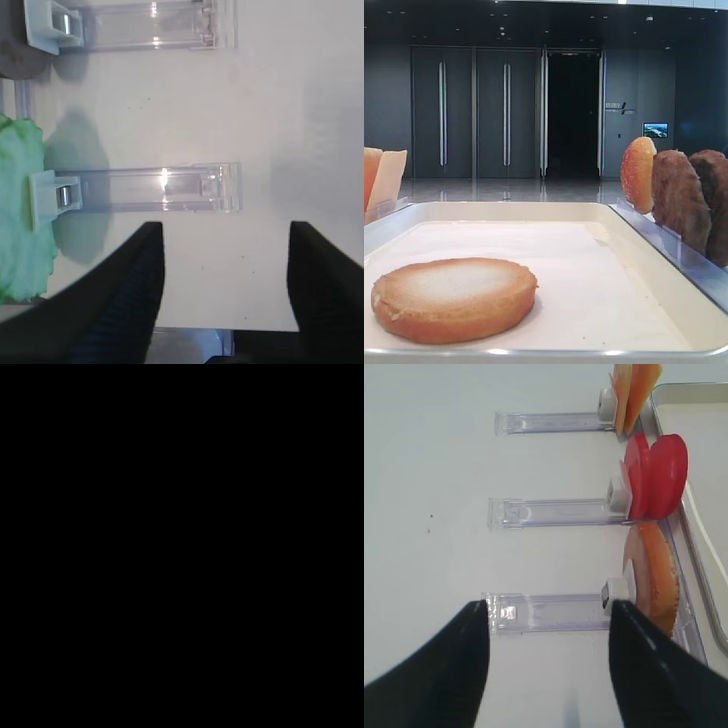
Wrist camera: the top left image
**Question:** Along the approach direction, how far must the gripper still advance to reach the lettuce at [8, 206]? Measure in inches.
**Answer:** 4 inches

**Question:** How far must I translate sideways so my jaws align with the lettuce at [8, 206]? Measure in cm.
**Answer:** left by 13 centimetres

